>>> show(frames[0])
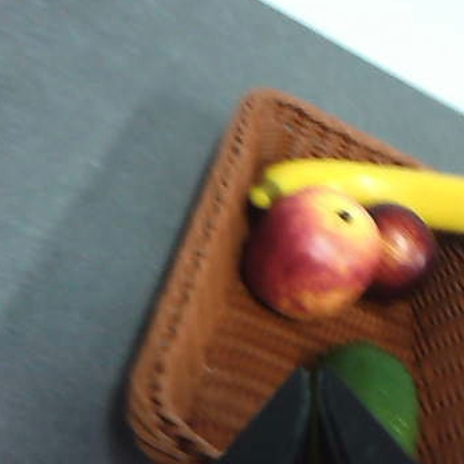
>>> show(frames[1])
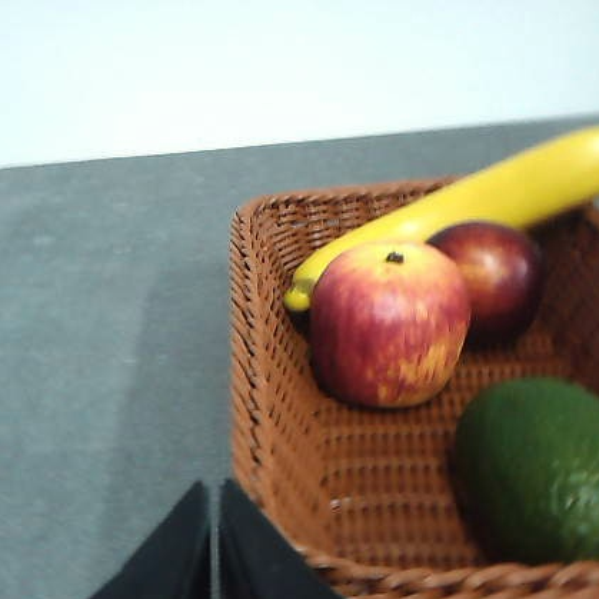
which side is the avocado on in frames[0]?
Right.
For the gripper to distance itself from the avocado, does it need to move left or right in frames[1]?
Left.
